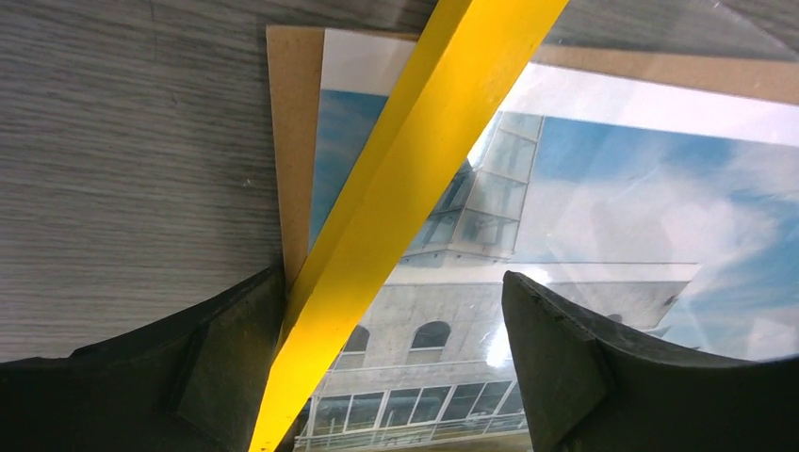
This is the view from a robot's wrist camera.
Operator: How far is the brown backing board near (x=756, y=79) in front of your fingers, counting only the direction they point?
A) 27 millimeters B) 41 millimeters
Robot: B
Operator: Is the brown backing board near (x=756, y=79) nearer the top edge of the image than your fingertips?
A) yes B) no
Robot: A
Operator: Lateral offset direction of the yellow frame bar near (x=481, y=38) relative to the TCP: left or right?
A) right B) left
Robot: A
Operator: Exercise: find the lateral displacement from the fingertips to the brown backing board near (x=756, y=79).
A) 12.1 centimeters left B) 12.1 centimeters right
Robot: B
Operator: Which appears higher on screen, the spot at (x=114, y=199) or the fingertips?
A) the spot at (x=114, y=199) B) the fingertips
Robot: A
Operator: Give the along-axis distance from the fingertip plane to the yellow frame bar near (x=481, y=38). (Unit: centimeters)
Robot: 1.0 centimeters.
